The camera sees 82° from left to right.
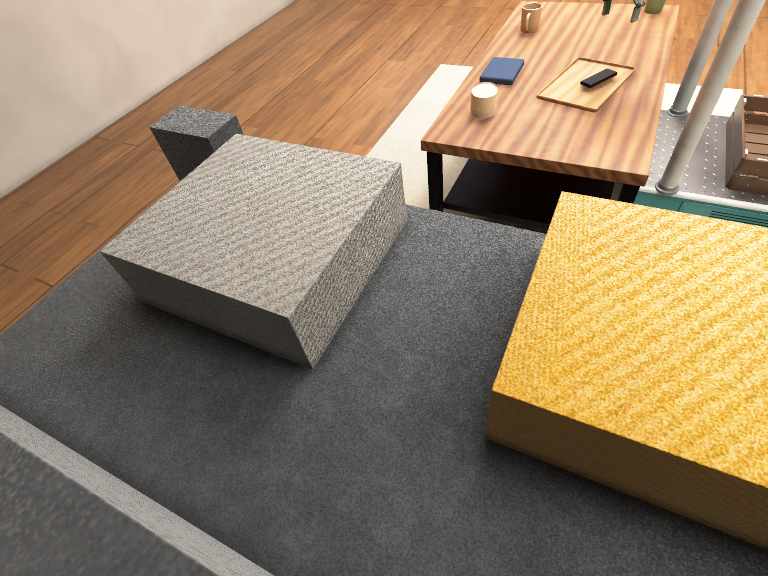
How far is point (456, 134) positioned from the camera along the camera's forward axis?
148.9 cm

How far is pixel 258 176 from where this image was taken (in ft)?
3.467

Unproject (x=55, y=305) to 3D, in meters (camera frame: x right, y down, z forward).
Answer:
(-0.832, 0.044, 1.111)

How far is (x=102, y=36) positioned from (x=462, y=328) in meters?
3.091

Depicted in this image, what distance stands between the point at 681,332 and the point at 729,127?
4.887 feet

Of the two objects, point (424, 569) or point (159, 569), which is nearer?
point (159, 569)

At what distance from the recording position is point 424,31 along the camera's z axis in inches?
129.32

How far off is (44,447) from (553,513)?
68.8 cm

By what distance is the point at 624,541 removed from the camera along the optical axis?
64.8cm

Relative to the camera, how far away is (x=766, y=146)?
1.589 meters

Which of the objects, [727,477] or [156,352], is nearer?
[727,477]

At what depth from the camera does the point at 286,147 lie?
1127mm

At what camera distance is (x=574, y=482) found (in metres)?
0.707

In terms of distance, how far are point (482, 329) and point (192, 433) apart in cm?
60.9

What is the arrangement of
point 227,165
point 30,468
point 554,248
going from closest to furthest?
point 30,468, point 554,248, point 227,165

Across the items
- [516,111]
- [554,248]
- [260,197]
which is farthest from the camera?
[516,111]

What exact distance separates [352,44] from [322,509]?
3373 millimetres

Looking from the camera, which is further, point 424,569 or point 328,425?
point 328,425

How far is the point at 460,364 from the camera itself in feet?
2.850

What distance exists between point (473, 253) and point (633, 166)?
2.015ft

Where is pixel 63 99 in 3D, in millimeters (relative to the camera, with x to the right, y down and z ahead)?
(-1911, -1124, 2616)

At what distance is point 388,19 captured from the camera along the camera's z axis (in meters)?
3.528

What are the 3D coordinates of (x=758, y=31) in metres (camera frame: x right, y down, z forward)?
(2.287, -1.566, 2.679)
